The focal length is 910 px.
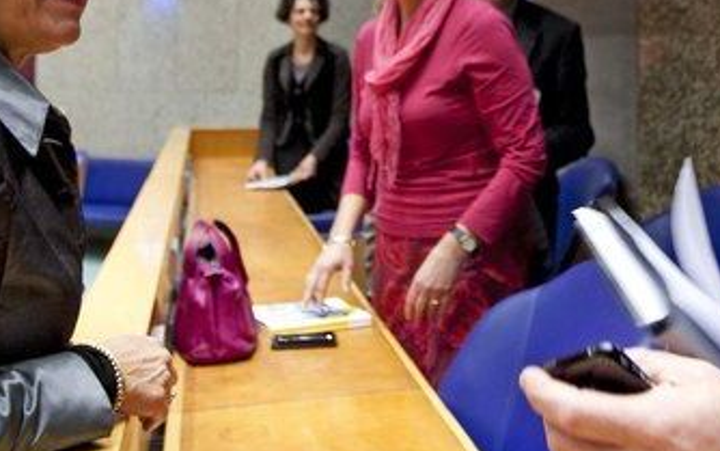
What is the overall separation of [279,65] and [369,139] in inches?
109

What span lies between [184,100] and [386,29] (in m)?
6.86

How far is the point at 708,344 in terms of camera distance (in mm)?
673

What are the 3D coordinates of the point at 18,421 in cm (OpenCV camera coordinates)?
(-37, 21, 111)

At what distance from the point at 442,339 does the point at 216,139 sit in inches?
209

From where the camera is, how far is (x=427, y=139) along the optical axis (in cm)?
239

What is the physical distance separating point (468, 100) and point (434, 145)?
0.51ft

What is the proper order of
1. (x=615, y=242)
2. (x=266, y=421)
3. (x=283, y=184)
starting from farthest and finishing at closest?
(x=283, y=184)
(x=266, y=421)
(x=615, y=242)

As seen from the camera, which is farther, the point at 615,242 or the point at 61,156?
the point at 61,156

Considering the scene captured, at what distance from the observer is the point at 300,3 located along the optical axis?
5315 millimetres

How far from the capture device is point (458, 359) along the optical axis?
5.86 feet

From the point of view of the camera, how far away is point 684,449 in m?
0.64

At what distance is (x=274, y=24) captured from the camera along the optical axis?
8791mm

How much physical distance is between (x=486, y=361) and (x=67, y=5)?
0.93 m

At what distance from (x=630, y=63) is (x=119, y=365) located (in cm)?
264

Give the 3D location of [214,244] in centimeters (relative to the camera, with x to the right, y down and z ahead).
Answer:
(-30, 4, 202)

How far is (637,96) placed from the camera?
338cm

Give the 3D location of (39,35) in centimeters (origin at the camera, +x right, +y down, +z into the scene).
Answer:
(-47, -29, 144)

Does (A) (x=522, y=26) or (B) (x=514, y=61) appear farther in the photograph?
(A) (x=522, y=26)

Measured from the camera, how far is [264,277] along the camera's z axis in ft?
8.75

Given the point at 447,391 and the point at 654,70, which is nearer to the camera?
the point at 447,391

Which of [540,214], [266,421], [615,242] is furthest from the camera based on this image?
[540,214]

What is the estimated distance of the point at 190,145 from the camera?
7.27m
